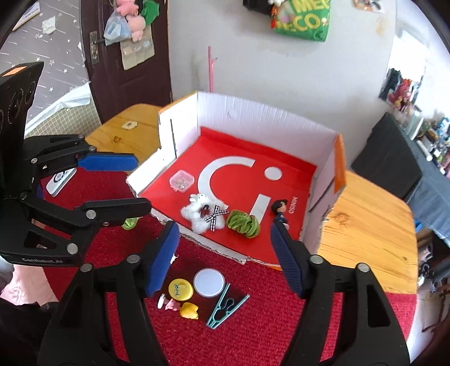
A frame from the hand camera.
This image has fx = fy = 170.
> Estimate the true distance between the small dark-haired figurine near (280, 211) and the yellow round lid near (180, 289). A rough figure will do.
0.17 metres
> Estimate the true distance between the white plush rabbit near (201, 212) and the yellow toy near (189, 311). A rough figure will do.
0.14 metres
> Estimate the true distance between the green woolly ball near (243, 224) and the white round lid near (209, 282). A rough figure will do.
0.09 metres
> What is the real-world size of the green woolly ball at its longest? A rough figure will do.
0.05 metres
